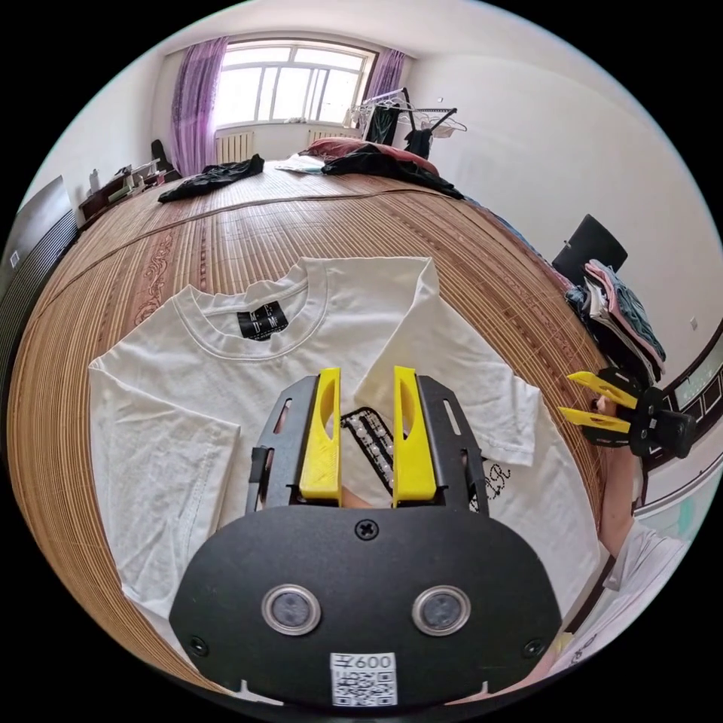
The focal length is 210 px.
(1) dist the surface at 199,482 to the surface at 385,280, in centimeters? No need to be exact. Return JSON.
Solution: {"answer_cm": 55}
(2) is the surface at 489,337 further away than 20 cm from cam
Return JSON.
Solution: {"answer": true}
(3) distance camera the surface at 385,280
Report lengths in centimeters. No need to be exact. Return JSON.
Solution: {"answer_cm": 50}
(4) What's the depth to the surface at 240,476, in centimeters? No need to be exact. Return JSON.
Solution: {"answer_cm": 25}
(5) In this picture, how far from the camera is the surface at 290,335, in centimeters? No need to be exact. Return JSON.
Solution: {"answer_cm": 38}
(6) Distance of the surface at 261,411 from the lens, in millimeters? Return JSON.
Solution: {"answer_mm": 299}
